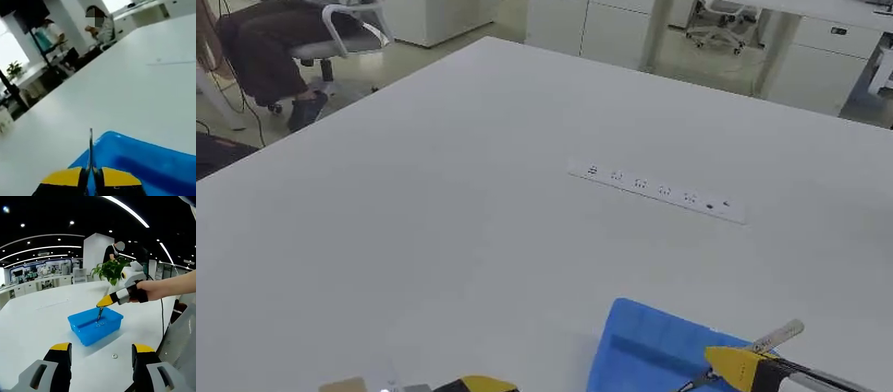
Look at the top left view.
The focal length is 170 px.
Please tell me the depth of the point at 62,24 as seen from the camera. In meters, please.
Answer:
4.316m
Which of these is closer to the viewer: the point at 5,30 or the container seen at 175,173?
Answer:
the container seen at 175,173
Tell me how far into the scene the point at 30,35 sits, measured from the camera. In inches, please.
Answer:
70.8in
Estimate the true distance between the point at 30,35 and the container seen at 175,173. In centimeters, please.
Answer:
204.8cm
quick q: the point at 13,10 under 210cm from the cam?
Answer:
no
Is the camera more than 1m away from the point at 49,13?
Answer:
yes
